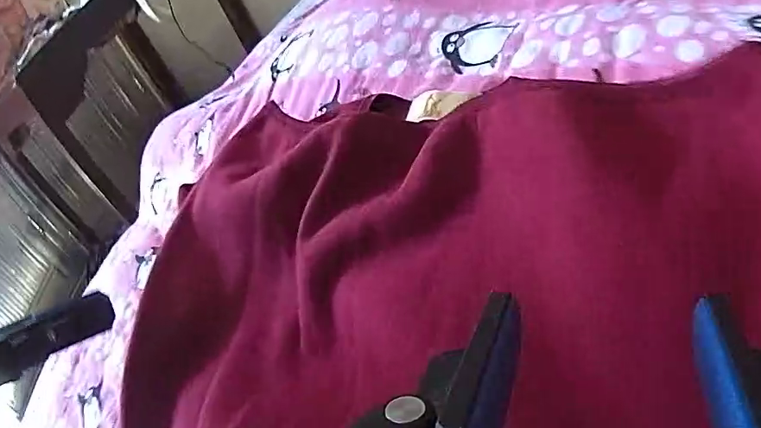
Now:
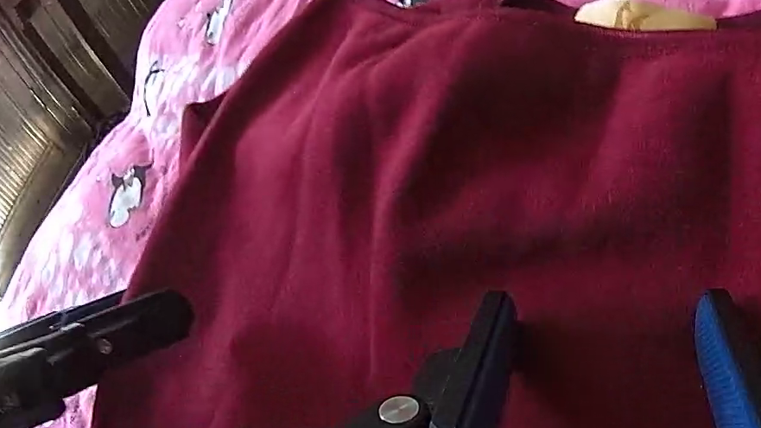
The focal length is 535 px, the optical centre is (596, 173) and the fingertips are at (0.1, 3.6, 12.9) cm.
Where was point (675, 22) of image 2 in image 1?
[457, 99]
